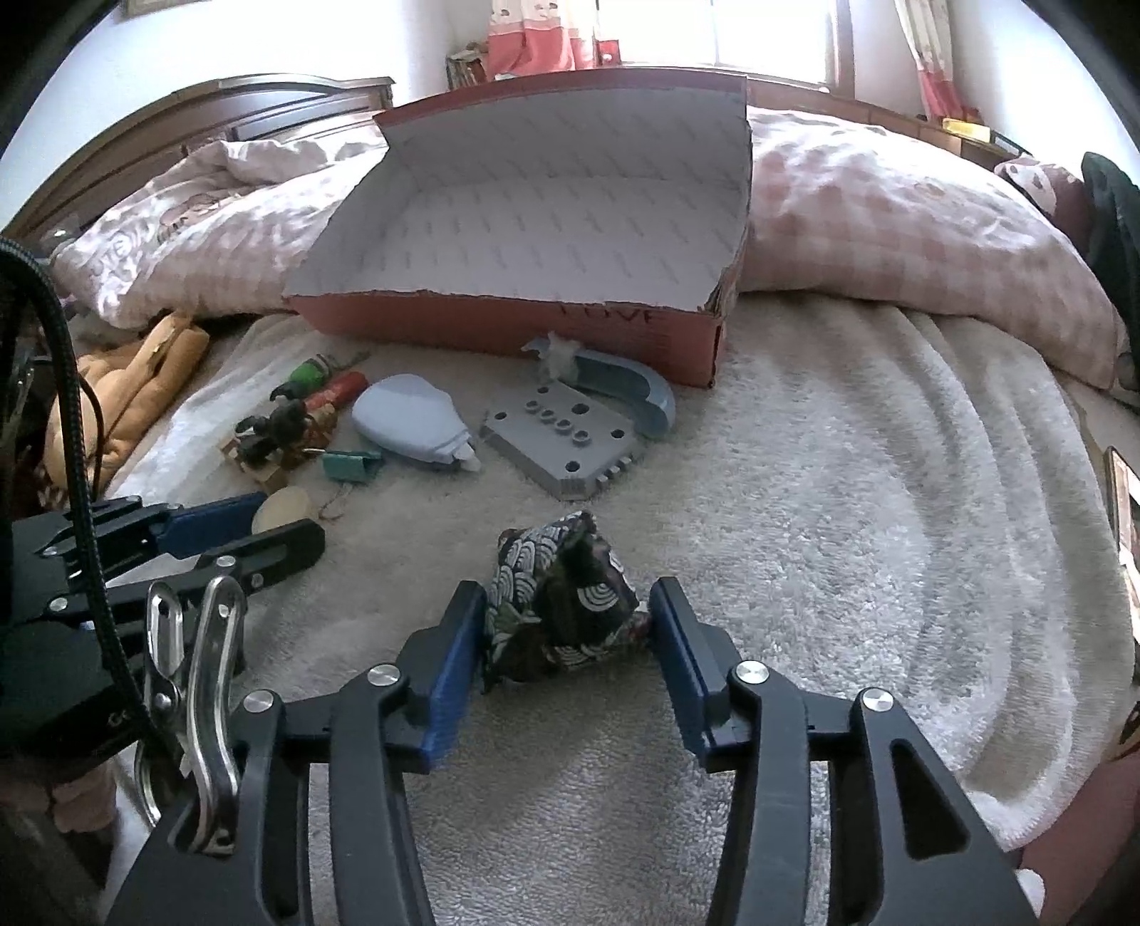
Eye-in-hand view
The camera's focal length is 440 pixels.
<question>From this vantage point, how far off is the patterned fabric pouch at (562, 605)?</question>
<answer>Around 9.7 cm.</answer>
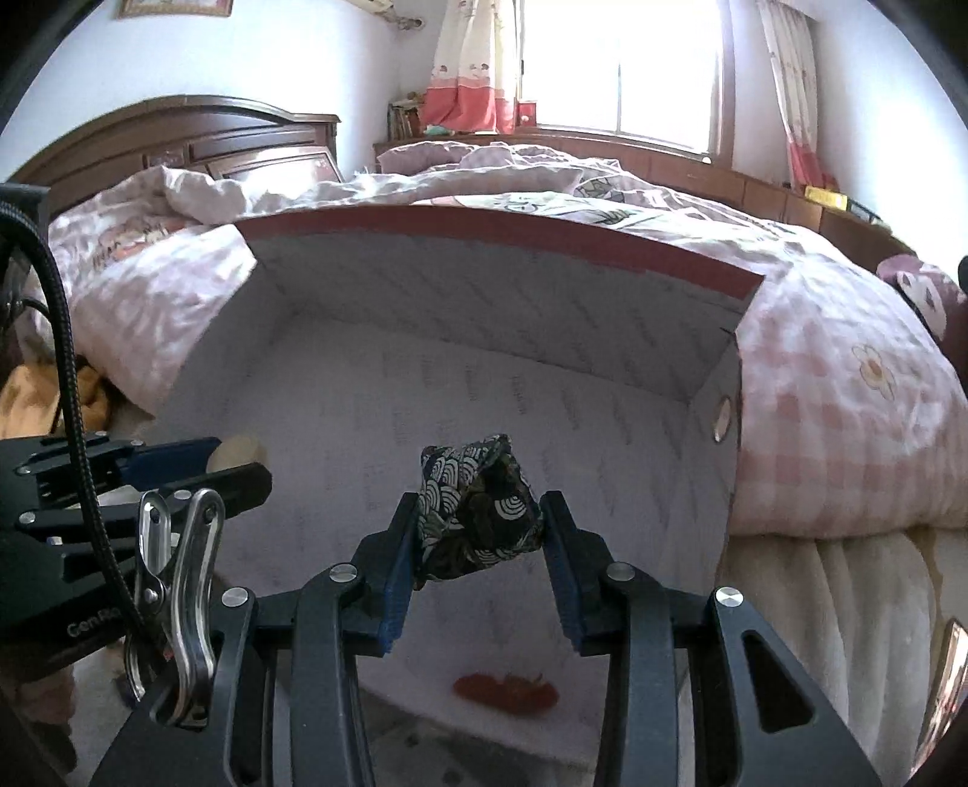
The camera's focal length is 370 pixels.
<question>From this vantage point, how far off is the dark wave-patterned cloth pouch at (478, 509)?</question>
<answer>Around 9.5 cm.</answer>
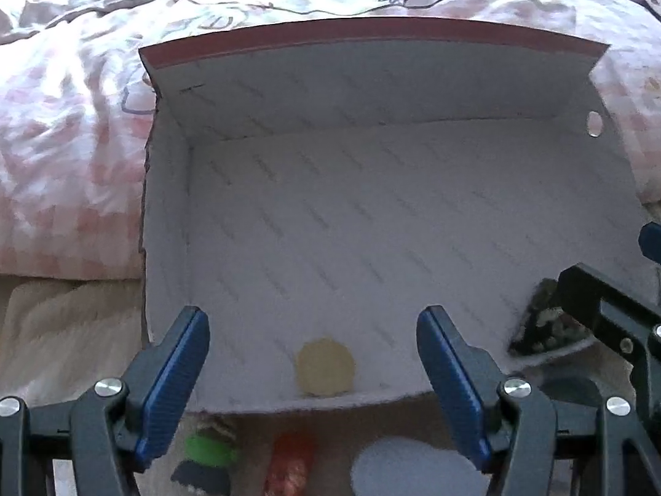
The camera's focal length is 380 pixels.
<question>From this vantage point, how far off is the yellow disc at (324, 365)?</question>
<answer>Around 17.7 cm.</answer>
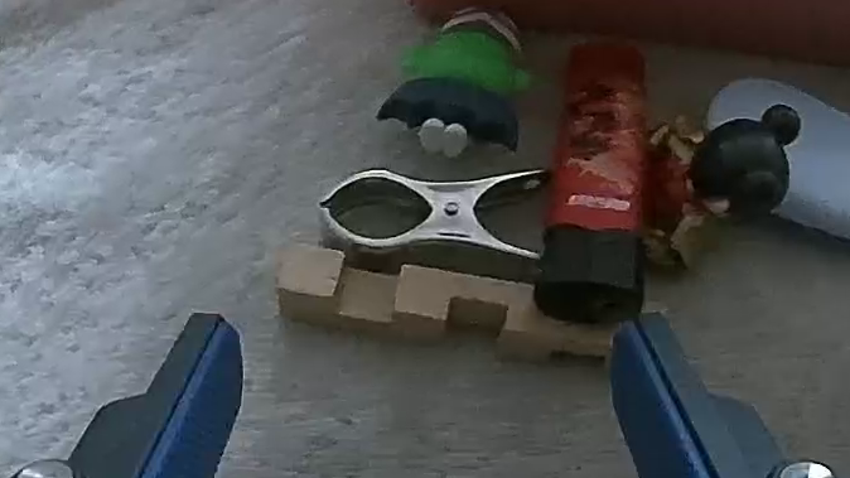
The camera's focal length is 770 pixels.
<question>From this vantage point, how far off is the metal clamp at (425, 209)?</question>
<answer>Around 15.8 cm.</answer>
